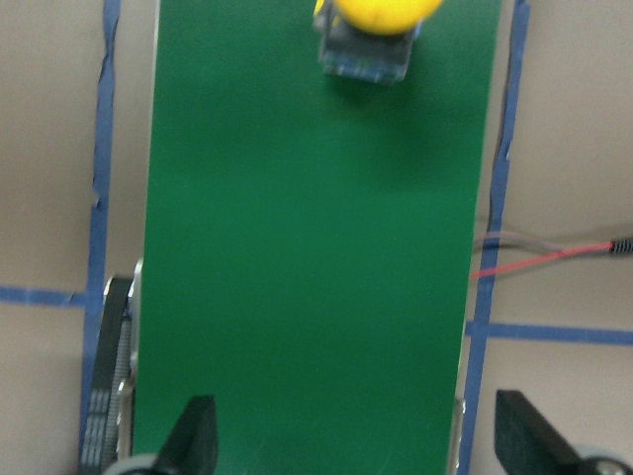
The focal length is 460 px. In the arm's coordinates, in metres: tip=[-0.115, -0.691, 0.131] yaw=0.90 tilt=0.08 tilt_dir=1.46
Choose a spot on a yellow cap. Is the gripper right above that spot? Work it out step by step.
Yellow cap: pixel (379, 17)
Where the gripper would land: (336, 355)
Error right in the picture ≈ 0.010 m
Error up in the picture ≈ 0.127 m
Picture right, in the arm's axes = (cos(yaw), sin(yaw)) = (cos(0.90), sin(0.90)) = (0.622, 0.783)
Picture up, in the arm's axes = (-sin(yaw), cos(yaw)) = (-0.783, 0.622)
Move = error right × picture right + error up × picture up = 0.010 × (0.622, 0.783) + 0.127 × (-0.783, 0.622) = (-0.093, 0.087) m
Goal = tip + move = (-0.115, -0.691) + (-0.093, 0.087) = (-0.208, -0.604) m
Distance to move = √((-0.093)² + 0.087²) = 0.127 m
Lined up (within 0.02 m)? 0.127 ≥ 0.02, so no
